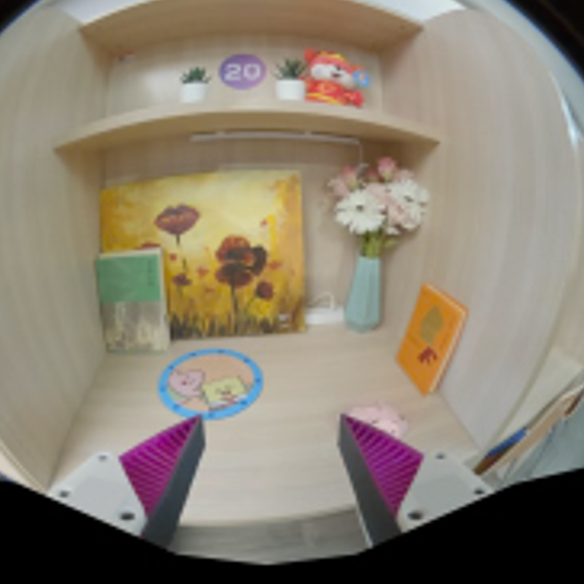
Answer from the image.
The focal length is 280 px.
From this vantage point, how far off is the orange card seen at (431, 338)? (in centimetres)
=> 49.7 centimetres
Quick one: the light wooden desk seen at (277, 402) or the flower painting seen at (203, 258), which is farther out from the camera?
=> The flower painting
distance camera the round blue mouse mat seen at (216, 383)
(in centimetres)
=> 52.8 centimetres
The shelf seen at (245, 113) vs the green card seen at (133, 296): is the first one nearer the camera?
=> Yes
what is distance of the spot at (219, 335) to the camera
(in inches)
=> 26.5 inches
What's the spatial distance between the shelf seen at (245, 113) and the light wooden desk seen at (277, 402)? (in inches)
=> 20.3 inches
